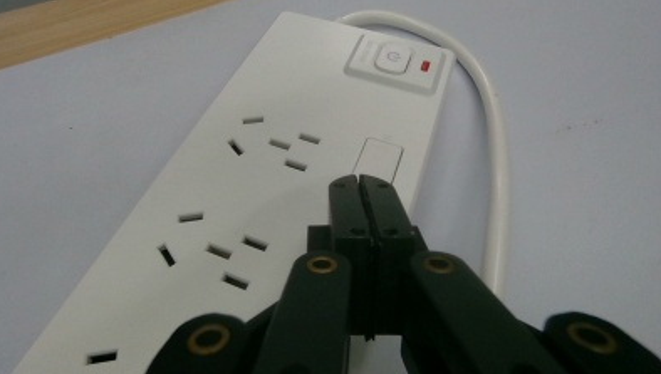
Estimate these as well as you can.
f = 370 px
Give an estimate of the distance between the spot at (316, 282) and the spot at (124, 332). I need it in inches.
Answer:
2.6 inches
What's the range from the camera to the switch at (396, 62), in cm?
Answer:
15.2 centimeters
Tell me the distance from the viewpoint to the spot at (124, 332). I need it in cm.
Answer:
9.8 centimeters
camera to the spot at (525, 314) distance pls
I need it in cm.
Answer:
12.7 centimeters
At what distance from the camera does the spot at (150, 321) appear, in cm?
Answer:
9.9 centimeters
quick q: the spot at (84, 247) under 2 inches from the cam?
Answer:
No
